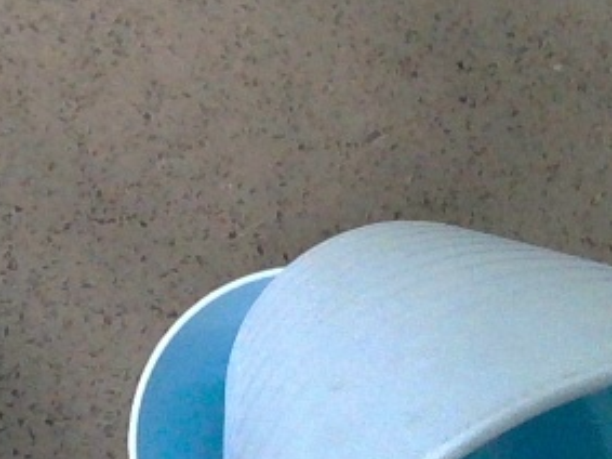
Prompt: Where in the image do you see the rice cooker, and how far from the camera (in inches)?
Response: There isn't a rice cooker in this view.

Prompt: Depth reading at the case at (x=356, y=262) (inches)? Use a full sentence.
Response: I don't see the case anywhere in the frame.

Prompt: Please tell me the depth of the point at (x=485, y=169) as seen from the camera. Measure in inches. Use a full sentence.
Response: The point at (x=485, y=169) is at a depth of 11.3 inches.

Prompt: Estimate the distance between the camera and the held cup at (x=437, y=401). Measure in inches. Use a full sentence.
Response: The held cup at (x=437, y=401) is at a depth of 2.8 inches.

